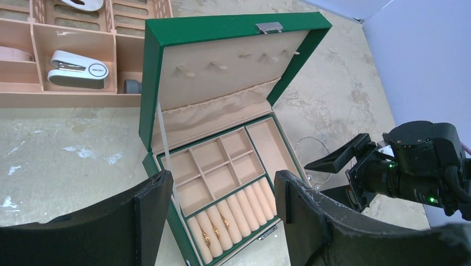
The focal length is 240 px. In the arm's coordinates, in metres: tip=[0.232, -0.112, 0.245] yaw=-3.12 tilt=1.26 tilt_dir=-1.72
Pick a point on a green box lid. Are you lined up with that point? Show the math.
Green box lid: pixel (195, 36)
Going straight down, the gripper lands at: (157, 208)
Offset right in the image ≈ -0.025 m (measured parallel to the ground, though from here the point appears right of the landing spot)
Offset up in the image ≈ 0.113 m
Image right, in the arm's axes = (cos(yaw), sin(yaw)) = (cos(-3.12), sin(-3.12)) = (-1.000, -0.022)
Image up, in the arm's axes = (-sin(yaw), cos(yaw)) = (0.022, -1.000)
Move = offset right × image right + offset up × image up = -0.025 × (-1.000, -0.022) + 0.113 × (0.022, -1.000) = (0.027, -0.112) m
New position = tip + move = (0.232, -0.112) + (0.027, -0.112) = (0.259, -0.224) m
Distance to move = √(0.027² + (-0.112)²) = 0.115 m
Lined up (within 0.02 m)? 0.115 ≥ 0.02, so no
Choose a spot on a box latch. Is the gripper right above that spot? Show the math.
Box latch: pixel (272, 27)
Going straight down, the gripper lands at: (157, 208)
Offset right in the image ≈ 0.048 m
Offset up in the image ≈ 0.152 m
Image right, in the arm's axes = (cos(yaw), sin(yaw)) = (cos(-3.12), sin(-3.12)) = (-1.000, -0.022)
Image up, in the arm's axes = (-sin(yaw), cos(yaw)) = (0.022, -1.000)
Move = offset right × image right + offset up × image up = 0.048 × (-1.000, -0.022) + 0.152 × (0.022, -1.000) = (-0.045, -0.153) m
New position = tip + move = (0.232, -0.112) + (-0.045, -0.153) = (0.187, -0.265) m
Distance to move = √((-0.045)² + (-0.153)²) = 0.159 m
Lined up (within 0.02 m)? 0.159 ≥ 0.02, so no
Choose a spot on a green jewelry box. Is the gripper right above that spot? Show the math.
Green jewelry box: pixel (224, 61)
Going straight down, the gripper lands at: (157, 208)
Offset right in the image ≈ 0.024 m
Offset up in the image ≈ 0.144 m
Image right, in the arm's axes = (cos(yaw), sin(yaw)) = (cos(-3.12), sin(-3.12)) = (-1.000, -0.022)
Image up, in the arm's axes = (-sin(yaw), cos(yaw)) = (0.022, -1.000)
Move = offset right × image right + offset up × image up = 0.024 × (-1.000, -0.022) + 0.144 × (0.022, -1.000) = (-0.021, -0.145) m
New position = tip + move = (0.232, -0.112) + (-0.021, -0.145) = (0.211, -0.257) m
Distance to move = √((-0.021)² + (-0.145)²) = 0.147 m
Lined up (within 0.02 m)? 0.147 ≥ 0.02, so no
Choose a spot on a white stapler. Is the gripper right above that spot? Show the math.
White stapler: pixel (80, 72)
Going straight down, the gripper lands at: (157, 208)
Offset right in the image ≈ -0.124 m
Offset up in the image ≈ 0.155 m
Image right, in the arm's axes = (cos(yaw), sin(yaw)) = (cos(-3.12), sin(-3.12)) = (-1.000, -0.022)
Image up, in the arm's axes = (-sin(yaw), cos(yaw)) = (0.022, -1.000)
Move = offset right × image right + offset up × image up = -0.124 × (-1.000, -0.022) + 0.155 × (0.022, -1.000) = (0.127, -0.152) m
New position = tip + move = (0.232, -0.112) + (0.127, -0.152) = (0.359, -0.264) m
Distance to move = √(0.127² + (-0.152)²) = 0.198 m
Lined up (within 0.02 m)? 0.198 ≥ 0.02, so no
